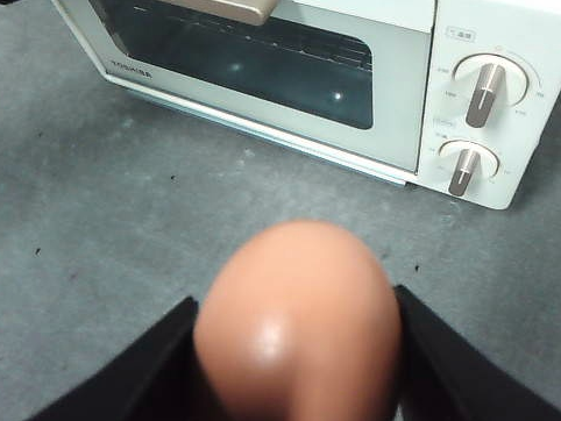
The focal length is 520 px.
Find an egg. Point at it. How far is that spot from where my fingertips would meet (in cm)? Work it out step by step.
Where the fingertips would meet: pixel (296, 308), depth ≈ 12.3 cm
Egg: pixel (297, 334), depth ≈ 9.0 cm
Ahead = object depth − fingertip depth = 9.0 − 12.3 = -3.3 cm
Right of the fingertips ≈ 0.0 cm
Down from the fingertips ≈ -0.4 cm
Straight-line distance = √(ahead² + right² + down²) = √((-3.3)² + 0.0² + (-0.4)²) = 3.3 cm
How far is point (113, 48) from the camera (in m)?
0.439
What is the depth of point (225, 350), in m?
0.092
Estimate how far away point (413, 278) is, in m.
0.374
